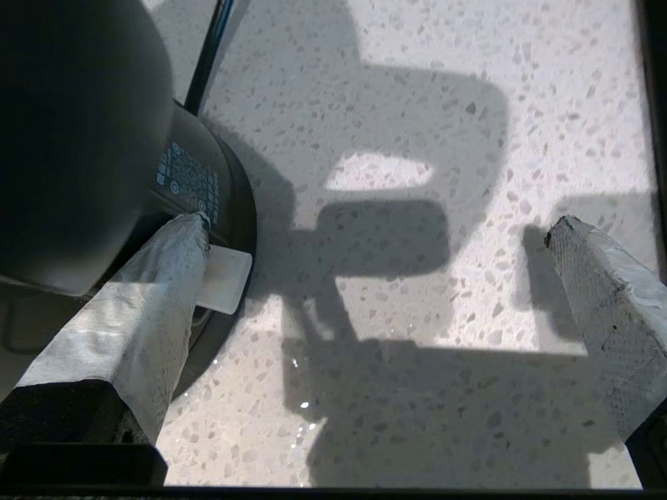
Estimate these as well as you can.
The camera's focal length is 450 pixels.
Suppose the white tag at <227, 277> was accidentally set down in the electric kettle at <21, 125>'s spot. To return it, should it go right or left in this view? right
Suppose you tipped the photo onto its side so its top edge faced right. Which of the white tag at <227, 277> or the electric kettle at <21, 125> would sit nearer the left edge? the white tag
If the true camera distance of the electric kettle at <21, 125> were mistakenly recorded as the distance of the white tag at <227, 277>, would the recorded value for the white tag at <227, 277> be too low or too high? too low
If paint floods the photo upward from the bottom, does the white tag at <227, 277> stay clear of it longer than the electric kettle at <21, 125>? no
